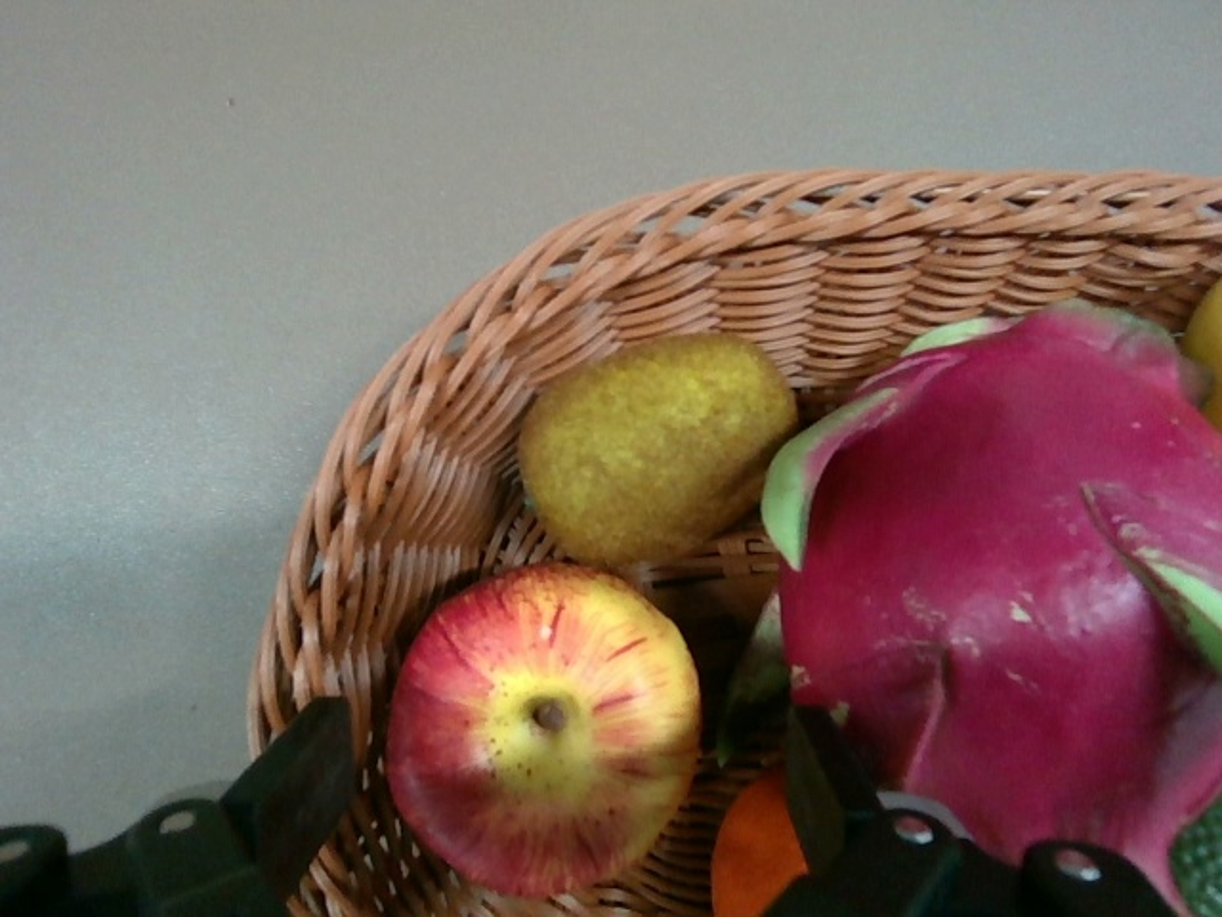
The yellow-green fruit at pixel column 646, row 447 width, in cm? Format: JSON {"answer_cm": 6.5}
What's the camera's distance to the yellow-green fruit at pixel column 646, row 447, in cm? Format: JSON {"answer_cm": 16.1}
